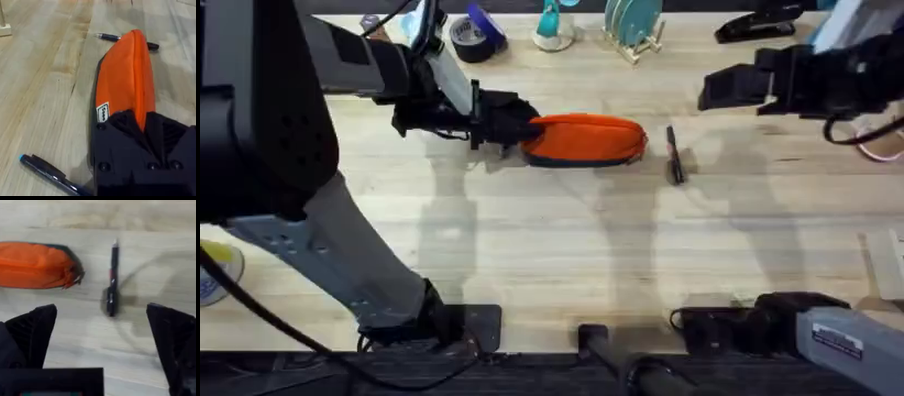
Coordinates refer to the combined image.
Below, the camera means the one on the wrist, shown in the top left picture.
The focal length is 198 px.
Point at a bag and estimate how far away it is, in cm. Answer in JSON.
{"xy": [126, 76], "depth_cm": 22.2}
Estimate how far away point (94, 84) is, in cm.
33.7
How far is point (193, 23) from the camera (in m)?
0.560
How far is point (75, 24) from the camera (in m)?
0.451
